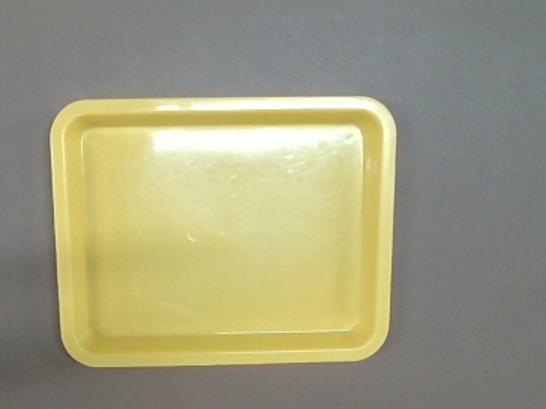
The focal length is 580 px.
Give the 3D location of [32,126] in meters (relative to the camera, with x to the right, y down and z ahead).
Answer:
(-0.238, -0.078, 0.560)

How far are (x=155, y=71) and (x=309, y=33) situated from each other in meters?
0.155

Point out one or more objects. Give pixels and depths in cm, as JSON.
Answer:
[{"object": "yellow tray", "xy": [69, 235], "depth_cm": 54.8}]

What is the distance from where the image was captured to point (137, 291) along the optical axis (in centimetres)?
58.5

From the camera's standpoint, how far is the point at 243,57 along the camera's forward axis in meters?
0.587

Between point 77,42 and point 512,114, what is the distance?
0.439 m

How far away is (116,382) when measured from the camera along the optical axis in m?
0.586

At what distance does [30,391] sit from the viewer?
573 millimetres

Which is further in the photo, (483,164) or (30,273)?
(483,164)

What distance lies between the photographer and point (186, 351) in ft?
1.876

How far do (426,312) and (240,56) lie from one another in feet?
1.073

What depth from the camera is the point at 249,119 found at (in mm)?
583

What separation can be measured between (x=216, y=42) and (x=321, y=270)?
0.251 meters

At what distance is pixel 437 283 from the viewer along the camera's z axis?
63.0 cm

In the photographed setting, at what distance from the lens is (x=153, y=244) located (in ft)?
1.919

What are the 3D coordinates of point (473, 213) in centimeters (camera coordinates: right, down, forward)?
(20.4, 1.1, 63.1)

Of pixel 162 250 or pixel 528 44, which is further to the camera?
pixel 528 44

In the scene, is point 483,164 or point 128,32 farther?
point 483,164
